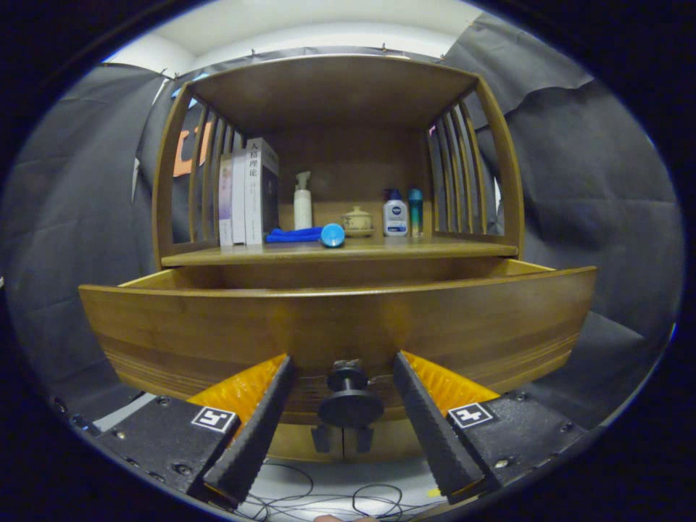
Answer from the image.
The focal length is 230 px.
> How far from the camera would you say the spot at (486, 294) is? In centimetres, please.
13.5 cm.
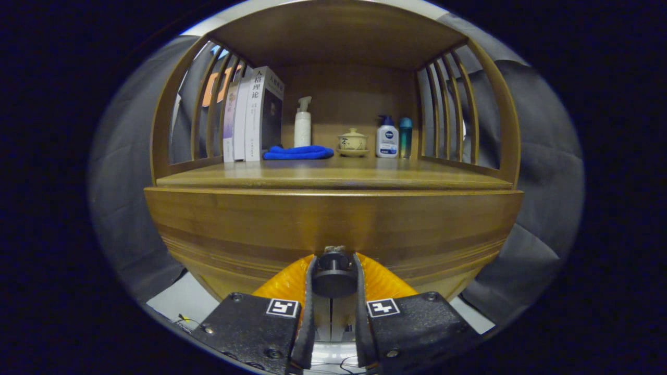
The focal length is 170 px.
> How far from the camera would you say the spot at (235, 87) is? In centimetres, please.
26.3 cm.
